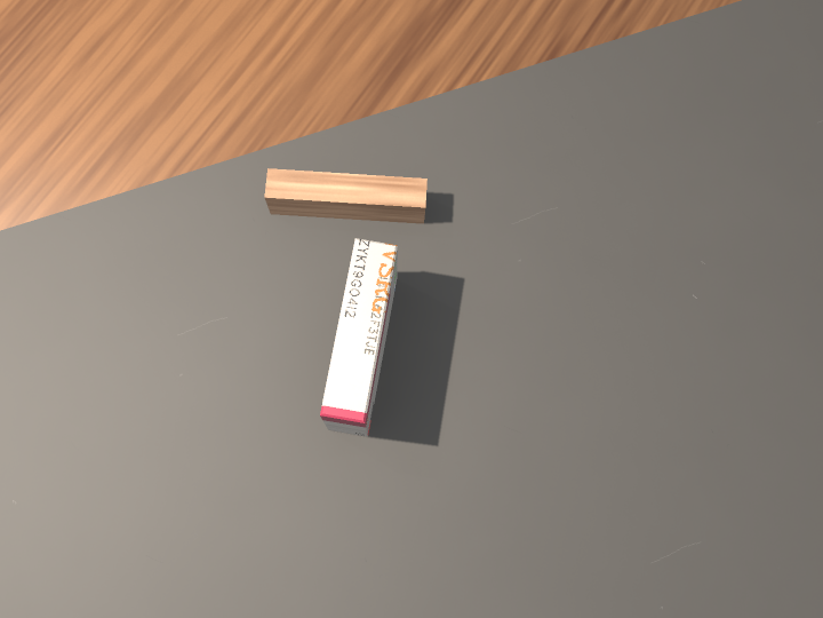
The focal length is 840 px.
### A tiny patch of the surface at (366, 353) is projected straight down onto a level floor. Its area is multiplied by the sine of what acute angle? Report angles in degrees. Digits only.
90

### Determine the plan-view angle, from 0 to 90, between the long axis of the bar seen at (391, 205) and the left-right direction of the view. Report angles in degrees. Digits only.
3

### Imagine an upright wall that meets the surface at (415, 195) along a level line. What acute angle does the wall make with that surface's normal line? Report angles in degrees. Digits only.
0

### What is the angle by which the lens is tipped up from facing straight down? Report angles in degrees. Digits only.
15

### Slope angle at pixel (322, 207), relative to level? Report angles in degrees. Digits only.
90

